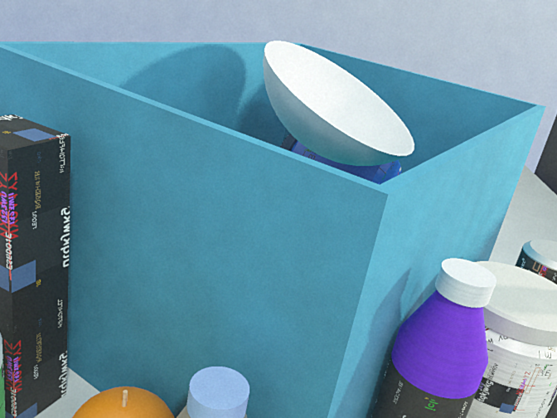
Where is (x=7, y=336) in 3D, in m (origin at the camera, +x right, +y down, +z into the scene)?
(-0.161, 0.076, 0.322)

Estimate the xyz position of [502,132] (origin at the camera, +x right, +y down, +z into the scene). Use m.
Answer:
(0.164, -0.056, 0.393)

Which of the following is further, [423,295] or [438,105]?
[438,105]

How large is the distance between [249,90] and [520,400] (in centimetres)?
42.1

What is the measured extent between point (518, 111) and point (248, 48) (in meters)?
0.291

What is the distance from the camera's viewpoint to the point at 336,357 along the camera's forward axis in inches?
10.30

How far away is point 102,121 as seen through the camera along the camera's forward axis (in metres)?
0.317

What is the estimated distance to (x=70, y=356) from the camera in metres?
0.402

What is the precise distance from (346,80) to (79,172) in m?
0.339

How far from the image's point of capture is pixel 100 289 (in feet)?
1.178

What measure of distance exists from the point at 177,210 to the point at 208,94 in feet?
0.950

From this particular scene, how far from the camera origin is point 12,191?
0.933ft

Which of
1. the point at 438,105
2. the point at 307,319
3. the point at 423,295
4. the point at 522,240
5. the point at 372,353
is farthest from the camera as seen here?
the point at 522,240

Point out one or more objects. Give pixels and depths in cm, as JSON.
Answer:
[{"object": "box", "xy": [16, 246], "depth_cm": 29.9}, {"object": "bowl", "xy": [334, 105], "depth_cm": 58.5}, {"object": "bottle", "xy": [440, 348], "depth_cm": 29.5}]

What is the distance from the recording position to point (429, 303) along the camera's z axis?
307 mm

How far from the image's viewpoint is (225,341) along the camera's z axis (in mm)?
303

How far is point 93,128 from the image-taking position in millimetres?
323
